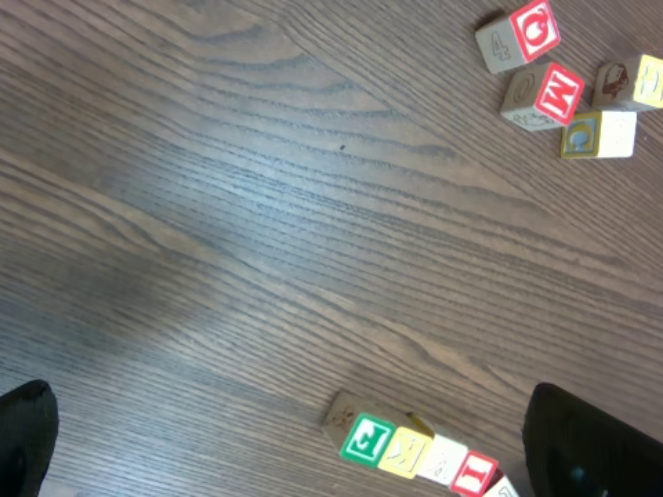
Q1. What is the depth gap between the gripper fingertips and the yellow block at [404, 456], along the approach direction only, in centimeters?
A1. About 12.5 cm.

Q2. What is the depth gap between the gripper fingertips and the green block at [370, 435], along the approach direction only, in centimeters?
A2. About 12.4 cm.

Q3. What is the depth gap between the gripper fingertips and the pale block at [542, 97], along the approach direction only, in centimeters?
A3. About 21.6 cm.

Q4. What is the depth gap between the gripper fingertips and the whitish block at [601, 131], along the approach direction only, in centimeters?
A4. About 22.5 cm.

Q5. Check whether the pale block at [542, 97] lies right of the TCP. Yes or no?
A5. Yes.

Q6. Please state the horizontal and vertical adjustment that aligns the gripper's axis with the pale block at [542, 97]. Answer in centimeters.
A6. 15.8 cm right; 3.6 cm up.

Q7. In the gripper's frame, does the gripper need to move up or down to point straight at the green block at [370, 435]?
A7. Down.

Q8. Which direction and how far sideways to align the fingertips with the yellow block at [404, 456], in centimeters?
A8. 7.5 cm right.

